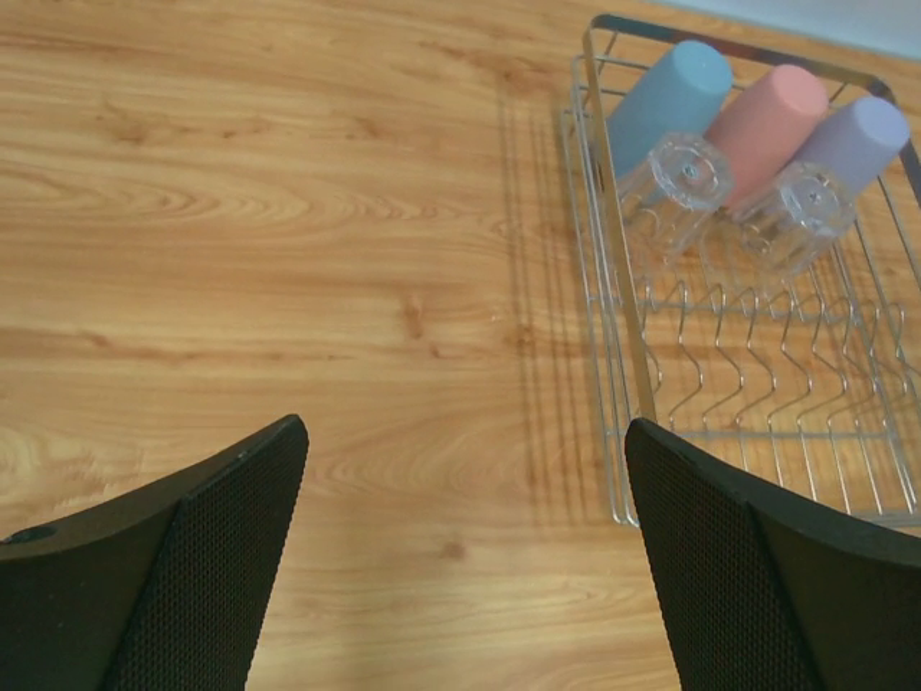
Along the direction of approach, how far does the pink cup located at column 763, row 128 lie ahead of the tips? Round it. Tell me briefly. It's 14 in.
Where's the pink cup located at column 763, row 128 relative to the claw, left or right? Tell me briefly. Right for the pink cup located at column 763, row 128.
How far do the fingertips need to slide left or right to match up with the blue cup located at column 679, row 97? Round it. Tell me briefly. Best guess: 6 in to the right.
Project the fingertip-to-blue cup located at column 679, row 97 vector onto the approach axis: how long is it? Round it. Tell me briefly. Looks like 13 in.
